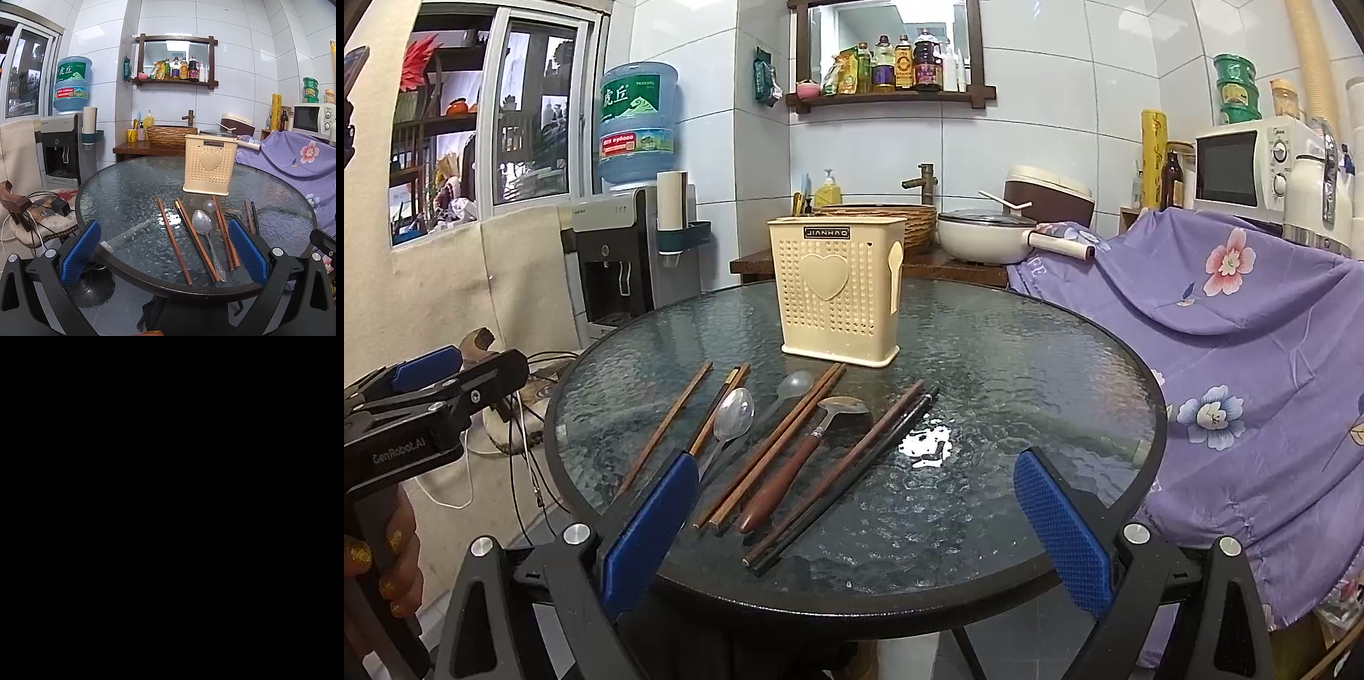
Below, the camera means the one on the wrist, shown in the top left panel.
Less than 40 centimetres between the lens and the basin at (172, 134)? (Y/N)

N.

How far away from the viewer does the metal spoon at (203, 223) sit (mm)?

Approximately 285 millimetres.

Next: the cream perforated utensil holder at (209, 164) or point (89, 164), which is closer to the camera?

The cream perforated utensil holder at (209, 164) is nearer the lens.

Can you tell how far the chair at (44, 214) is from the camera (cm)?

Looks like 41.8 centimetres.

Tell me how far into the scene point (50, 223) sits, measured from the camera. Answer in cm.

Its depth is about 39.2 centimetres.

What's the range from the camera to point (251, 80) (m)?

Estimated at 1.246 metres.

